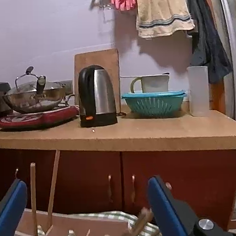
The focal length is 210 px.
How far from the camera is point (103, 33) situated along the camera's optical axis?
114.9cm

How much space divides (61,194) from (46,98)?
16.99 inches

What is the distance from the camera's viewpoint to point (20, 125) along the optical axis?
80.8 cm

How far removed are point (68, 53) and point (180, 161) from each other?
927 mm

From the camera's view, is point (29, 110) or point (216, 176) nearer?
point (216, 176)

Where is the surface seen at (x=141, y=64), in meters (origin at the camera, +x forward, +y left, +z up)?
(1.131, -0.131, 0.289)

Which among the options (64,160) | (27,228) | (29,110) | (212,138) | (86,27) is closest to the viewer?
(27,228)

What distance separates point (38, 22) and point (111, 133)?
995 millimetres

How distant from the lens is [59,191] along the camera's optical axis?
2.274ft

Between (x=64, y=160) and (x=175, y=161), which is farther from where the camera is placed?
(x=64, y=160)

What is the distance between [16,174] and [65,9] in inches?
39.61

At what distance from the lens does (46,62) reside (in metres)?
1.241

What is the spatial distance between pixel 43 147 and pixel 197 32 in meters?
0.887

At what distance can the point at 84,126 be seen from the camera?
813 mm

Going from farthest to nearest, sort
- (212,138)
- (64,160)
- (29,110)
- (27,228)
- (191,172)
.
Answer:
1. (29,110)
2. (64,160)
3. (191,172)
4. (212,138)
5. (27,228)

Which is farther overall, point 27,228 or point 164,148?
point 164,148

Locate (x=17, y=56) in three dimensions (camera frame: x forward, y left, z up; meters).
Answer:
(1.282, 0.669, 0.427)

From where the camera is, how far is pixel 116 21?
3.682 feet

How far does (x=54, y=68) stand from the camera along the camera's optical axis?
123.6cm

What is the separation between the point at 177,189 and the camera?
23.79 inches

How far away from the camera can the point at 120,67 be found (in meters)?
1.157

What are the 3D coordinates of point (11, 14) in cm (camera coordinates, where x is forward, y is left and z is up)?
(125.1, 73.2, 76.3)
